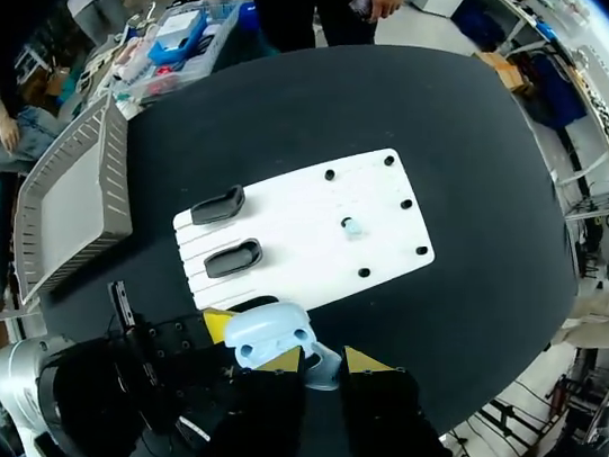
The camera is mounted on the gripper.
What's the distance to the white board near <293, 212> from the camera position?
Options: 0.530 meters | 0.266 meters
0.266 meters

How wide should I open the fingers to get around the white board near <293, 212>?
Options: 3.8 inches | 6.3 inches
6.3 inches

